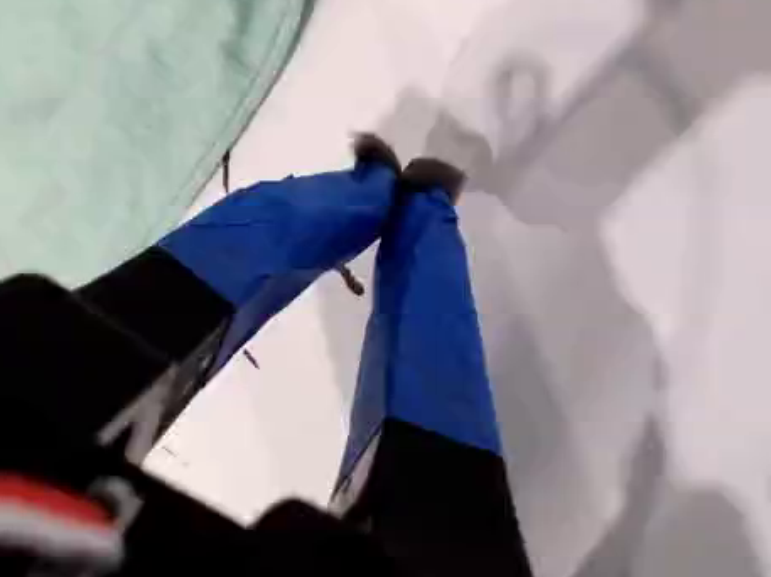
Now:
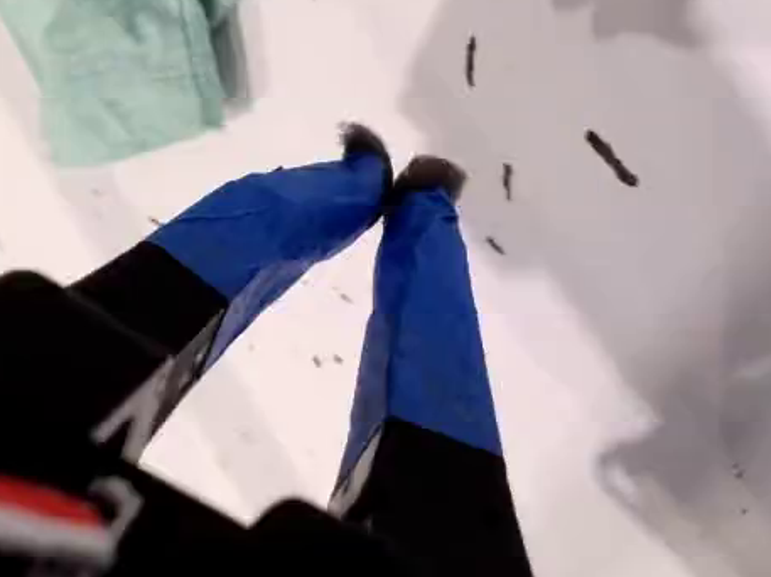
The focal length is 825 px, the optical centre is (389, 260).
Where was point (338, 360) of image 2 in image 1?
hidden
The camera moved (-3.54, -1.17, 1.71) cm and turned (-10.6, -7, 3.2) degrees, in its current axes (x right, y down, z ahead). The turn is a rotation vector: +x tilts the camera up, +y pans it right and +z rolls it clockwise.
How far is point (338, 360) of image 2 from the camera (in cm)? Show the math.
Same point in image 1: hidden, so can't triangulate
Estimated depth ~ 24.9 cm
